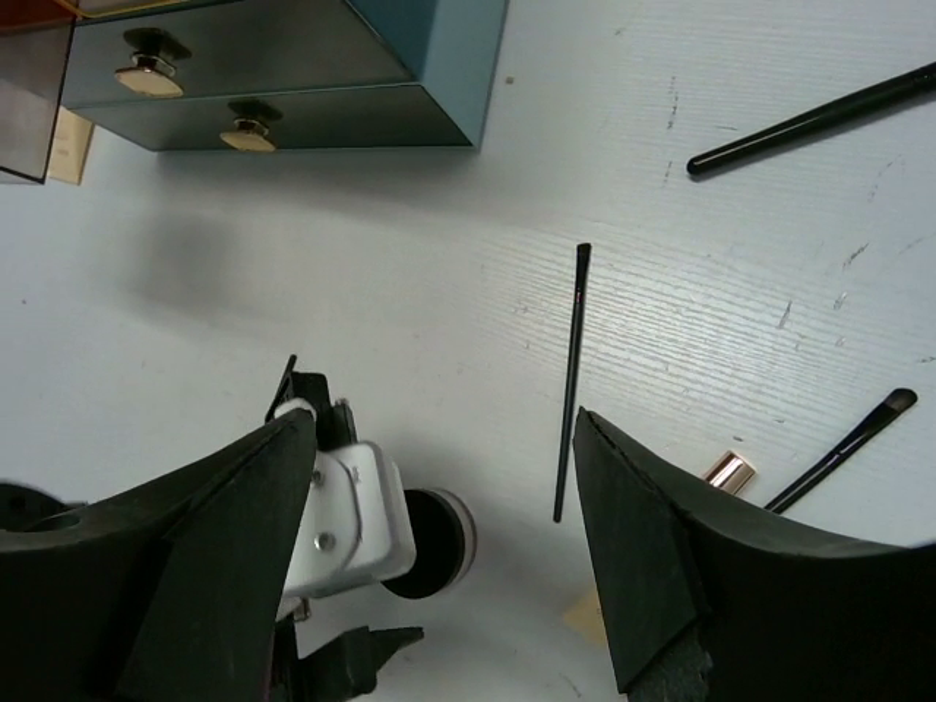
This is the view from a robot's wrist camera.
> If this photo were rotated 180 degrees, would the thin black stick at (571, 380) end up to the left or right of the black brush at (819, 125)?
right
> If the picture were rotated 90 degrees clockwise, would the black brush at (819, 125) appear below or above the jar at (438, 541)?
below
